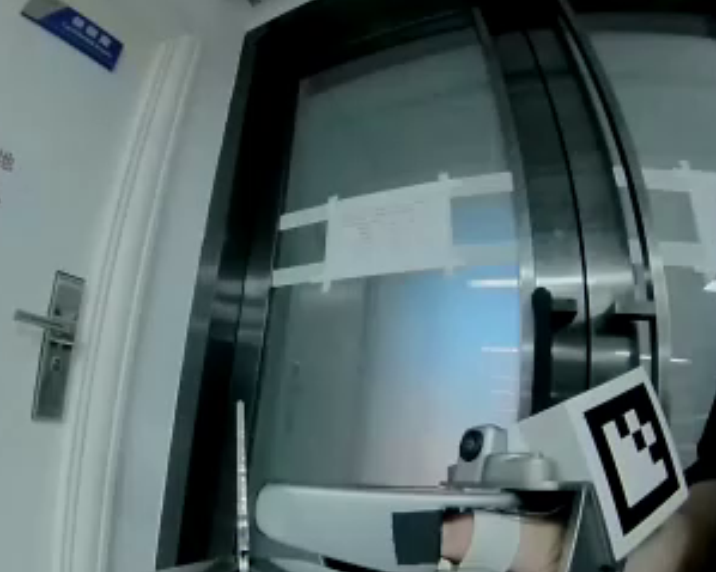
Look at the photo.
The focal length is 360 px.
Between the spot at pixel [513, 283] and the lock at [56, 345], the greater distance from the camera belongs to the spot at pixel [513, 283].
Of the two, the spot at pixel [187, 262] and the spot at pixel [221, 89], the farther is the spot at pixel [221, 89].
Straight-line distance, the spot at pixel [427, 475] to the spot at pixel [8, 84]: 49 in.
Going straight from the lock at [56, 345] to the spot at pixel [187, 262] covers 18 in.
